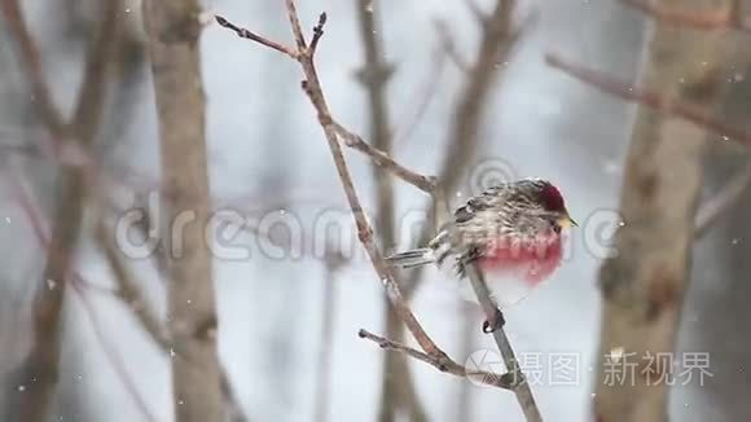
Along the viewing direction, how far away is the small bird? about 106.6 cm
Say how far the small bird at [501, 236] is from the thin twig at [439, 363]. about 19.9 cm
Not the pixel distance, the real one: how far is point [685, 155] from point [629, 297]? about 10.0 cm
